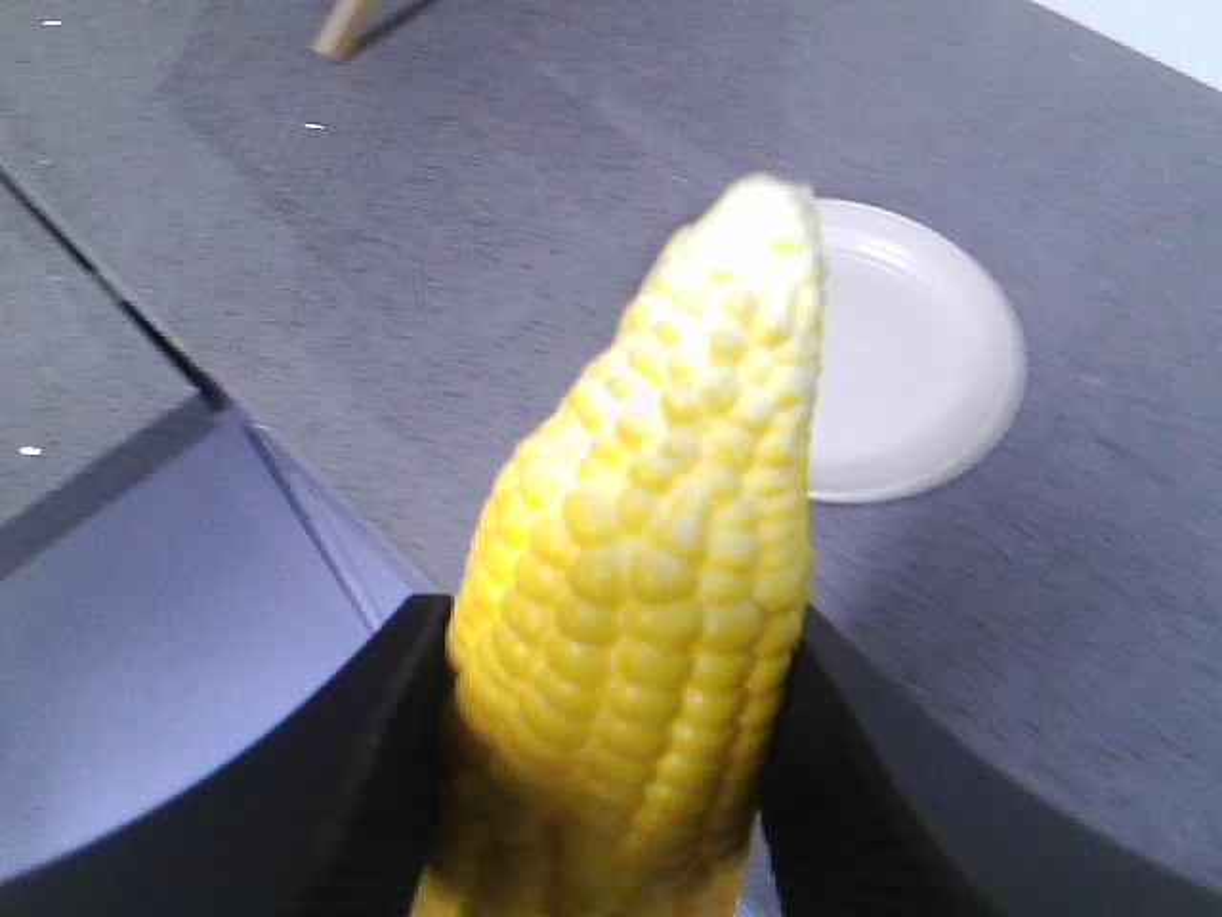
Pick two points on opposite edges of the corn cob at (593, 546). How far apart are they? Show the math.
True span ~ 3.7 cm
Endpoints: (479, 519), (806, 597)
Span in the image = sqrt((806 - 479)**2 + (597 - 519)**2) = 336 px
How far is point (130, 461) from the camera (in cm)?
53.1
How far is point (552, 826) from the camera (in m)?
0.098
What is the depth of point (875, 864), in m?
0.072
